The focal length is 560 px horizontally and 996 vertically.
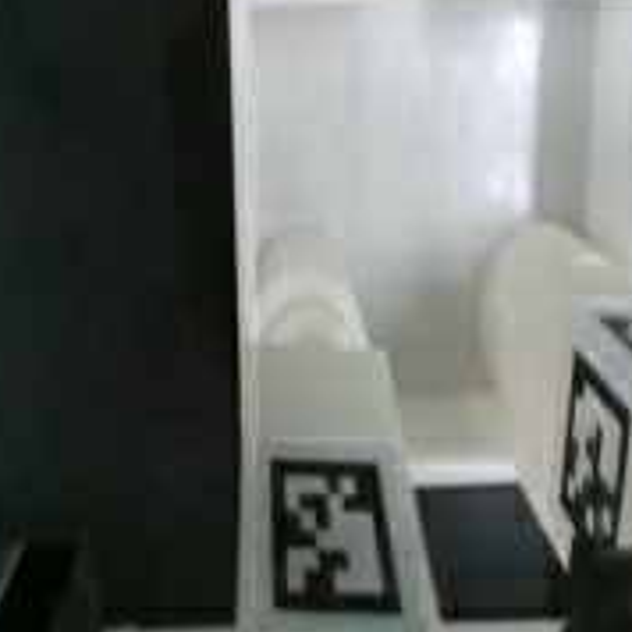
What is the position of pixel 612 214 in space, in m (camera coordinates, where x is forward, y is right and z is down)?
(0.161, 0.083, -0.016)

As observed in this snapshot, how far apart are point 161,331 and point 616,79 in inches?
5.24

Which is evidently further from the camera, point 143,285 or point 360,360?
point 143,285

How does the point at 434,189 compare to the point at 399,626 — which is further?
the point at 434,189

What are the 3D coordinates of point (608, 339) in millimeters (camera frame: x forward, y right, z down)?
(112, 57, 2)

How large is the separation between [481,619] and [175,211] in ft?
0.39

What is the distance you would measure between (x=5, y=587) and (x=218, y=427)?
9.7 cm

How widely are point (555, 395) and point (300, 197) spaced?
2.81 inches

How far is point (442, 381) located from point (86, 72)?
0.11m

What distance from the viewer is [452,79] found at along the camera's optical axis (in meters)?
0.16

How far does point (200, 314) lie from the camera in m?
0.16

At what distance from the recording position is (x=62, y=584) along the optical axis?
0.241 feet

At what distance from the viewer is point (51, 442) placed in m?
0.17

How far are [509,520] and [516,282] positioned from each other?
0.05m

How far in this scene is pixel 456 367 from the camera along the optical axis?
16.9 cm

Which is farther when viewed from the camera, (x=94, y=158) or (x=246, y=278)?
(x=94, y=158)

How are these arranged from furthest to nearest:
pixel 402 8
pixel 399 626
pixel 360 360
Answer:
1. pixel 402 8
2. pixel 360 360
3. pixel 399 626

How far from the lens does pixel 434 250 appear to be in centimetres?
16.3

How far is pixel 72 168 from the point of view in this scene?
0.506 feet

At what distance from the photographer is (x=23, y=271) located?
15.7 centimetres

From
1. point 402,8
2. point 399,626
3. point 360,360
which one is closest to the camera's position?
point 399,626

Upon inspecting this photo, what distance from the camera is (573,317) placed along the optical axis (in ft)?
0.40

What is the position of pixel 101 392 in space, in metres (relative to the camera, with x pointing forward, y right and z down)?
(0.164, -0.064, 0.013)
